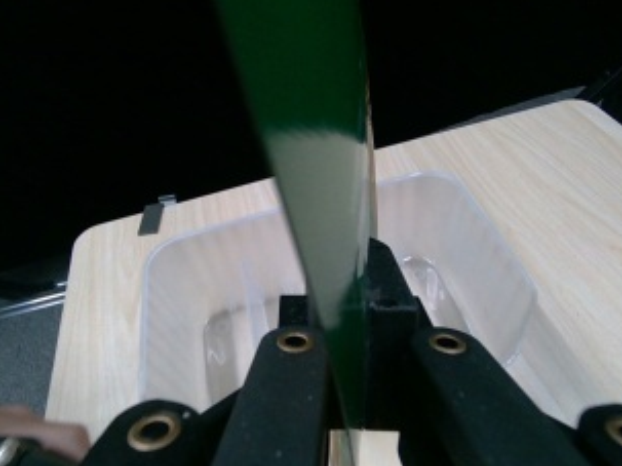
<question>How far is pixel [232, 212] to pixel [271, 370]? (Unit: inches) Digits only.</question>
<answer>16.5</answer>
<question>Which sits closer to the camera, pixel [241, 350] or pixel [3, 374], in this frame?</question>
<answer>pixel [241, 350]</answer>
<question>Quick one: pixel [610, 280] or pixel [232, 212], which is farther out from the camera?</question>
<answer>pixel [232, 212]</answer>
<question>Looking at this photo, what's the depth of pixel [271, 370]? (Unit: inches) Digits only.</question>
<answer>2.6</answer>
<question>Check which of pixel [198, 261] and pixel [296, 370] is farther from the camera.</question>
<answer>pixel [198, 261]</answer>
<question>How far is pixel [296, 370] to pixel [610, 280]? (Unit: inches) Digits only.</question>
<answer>15.3</answer>
